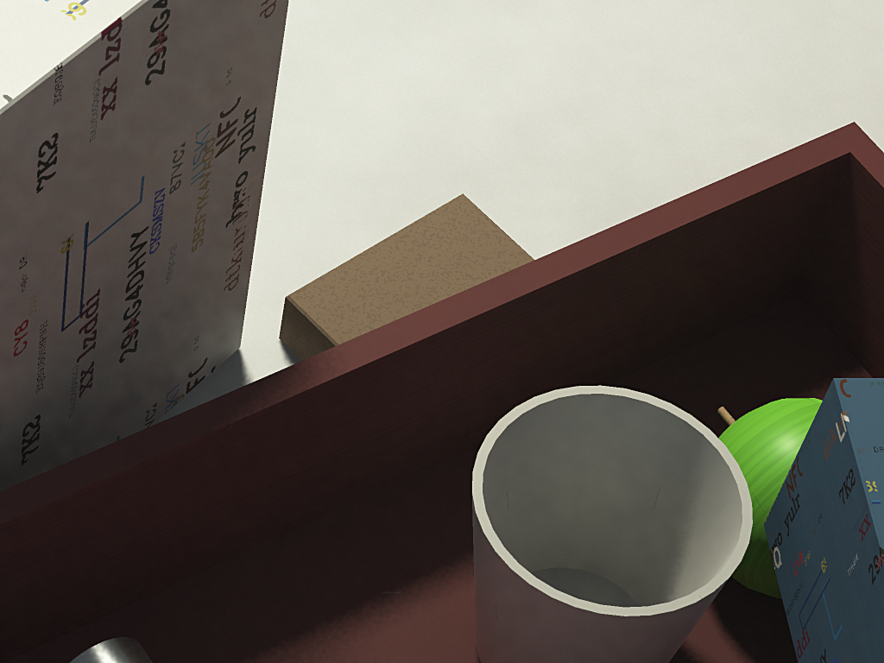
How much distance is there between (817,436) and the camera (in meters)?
0.867

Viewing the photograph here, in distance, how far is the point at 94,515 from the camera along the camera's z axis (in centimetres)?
87.4

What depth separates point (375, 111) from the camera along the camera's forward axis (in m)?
1.071

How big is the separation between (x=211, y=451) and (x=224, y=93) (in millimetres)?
103

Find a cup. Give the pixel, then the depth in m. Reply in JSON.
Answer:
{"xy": [601, 528], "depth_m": 0.938}

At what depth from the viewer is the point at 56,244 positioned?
2.750 ft

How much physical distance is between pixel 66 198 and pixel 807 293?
0.307 m

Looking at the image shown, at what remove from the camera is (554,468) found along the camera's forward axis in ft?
3.016

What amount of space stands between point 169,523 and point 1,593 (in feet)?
0.184

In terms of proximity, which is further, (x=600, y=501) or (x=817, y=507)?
(x=600, y=501)

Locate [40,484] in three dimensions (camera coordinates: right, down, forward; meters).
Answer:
(-0.112, 0.043, 0.858)

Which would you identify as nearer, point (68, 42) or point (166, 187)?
point (68, 42)

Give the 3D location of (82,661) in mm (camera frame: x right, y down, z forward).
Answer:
(-100, 92, 857)

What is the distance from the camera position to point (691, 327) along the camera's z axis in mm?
1010

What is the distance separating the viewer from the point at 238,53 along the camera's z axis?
2.845 feet

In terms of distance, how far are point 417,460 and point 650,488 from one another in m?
0.083

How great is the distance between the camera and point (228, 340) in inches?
38.71
